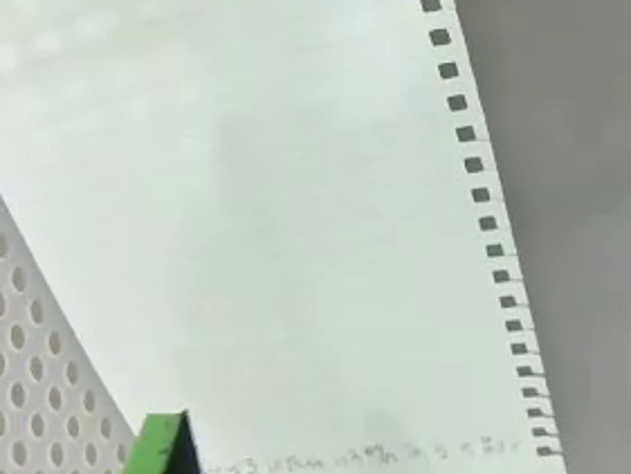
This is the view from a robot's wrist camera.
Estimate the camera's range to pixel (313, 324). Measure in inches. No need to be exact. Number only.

9

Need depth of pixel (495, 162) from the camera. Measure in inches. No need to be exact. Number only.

8

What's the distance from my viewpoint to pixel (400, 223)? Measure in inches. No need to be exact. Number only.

8

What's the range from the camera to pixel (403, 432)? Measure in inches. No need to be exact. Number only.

10

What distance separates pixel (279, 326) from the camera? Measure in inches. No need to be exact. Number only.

9

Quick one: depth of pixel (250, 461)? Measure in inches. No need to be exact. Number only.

11

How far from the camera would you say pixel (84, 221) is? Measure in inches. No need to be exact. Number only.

9

